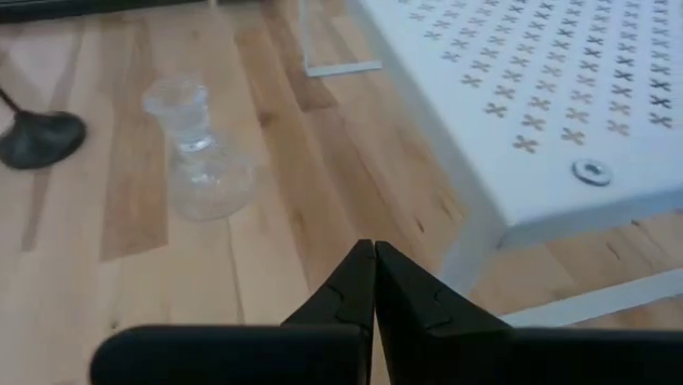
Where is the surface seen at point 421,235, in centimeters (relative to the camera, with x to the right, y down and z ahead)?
(6.0, 3.2, 26.2)

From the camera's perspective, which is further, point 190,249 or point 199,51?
point 199,51

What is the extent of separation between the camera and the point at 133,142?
0.319m

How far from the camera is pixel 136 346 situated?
0.034 metres

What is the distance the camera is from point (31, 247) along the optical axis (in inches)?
9.80

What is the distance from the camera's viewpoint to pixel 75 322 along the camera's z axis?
216mm

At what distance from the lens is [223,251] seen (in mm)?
250

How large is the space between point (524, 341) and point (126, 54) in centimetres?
49.9

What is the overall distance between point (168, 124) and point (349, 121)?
0.172 meters

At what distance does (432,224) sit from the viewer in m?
0.268

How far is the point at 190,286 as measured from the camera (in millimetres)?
233

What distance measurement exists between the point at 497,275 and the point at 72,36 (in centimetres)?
54.8

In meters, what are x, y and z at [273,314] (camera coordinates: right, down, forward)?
(-0.044, 0.078, 0.222)

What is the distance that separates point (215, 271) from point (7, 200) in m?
0.188

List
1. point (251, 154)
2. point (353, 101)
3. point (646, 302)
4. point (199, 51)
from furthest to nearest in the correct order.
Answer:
point (199, 51) > point (353, 101) > point (251, 154) > point (646, 302)

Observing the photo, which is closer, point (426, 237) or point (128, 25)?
point (426, 237)

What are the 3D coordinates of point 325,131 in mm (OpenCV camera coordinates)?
(-15, -58, 334)

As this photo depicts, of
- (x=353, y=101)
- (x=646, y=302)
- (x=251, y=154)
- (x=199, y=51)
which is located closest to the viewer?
(x=646, y=302)

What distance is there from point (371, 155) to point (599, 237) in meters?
0.189

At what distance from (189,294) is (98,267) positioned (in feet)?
0.231

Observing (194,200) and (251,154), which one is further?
(251,154)

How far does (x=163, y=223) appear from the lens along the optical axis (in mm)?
264

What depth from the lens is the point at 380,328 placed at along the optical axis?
89 millimetres
